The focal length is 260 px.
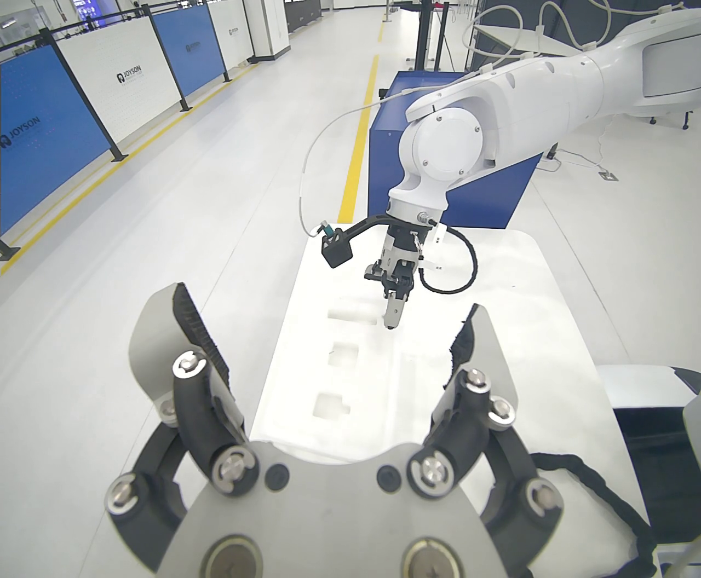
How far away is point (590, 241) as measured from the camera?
1459mm

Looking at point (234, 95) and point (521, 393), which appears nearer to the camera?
point (521, 393)

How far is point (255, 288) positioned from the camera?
1.431 metres

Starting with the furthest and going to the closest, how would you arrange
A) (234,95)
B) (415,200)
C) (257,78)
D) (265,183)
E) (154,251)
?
1. (257,78)
2. (234,95)
3. (265,183)
4. (154,251)
5. (415,200)

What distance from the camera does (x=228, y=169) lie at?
228.0 centimetres

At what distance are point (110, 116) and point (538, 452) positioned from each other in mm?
3931

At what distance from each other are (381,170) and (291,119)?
2.787 m

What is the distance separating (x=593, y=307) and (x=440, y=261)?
1.147m

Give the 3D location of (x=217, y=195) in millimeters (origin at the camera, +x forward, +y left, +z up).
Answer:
(2020, 921, 764)

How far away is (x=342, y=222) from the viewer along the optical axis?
1732mm

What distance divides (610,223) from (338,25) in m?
8.192

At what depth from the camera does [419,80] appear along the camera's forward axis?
3.108 ft

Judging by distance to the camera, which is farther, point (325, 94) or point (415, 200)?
point (325, 94)

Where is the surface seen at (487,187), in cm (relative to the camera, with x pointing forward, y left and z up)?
(66.2, -39.2, 27.4)

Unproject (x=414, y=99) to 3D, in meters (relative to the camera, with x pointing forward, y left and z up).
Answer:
(0.803, -0.250, 0.612)

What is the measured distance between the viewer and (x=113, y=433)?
1004mm

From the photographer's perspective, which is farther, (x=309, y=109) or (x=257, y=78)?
(x=257, y=78)

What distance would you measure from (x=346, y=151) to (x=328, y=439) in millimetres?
2449

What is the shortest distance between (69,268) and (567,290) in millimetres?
2975

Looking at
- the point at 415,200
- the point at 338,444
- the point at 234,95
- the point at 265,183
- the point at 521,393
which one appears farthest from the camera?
the point at 234,95

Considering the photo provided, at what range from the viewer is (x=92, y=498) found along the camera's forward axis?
0.859 m

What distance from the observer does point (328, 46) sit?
5.243 metres

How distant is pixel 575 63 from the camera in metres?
0.253
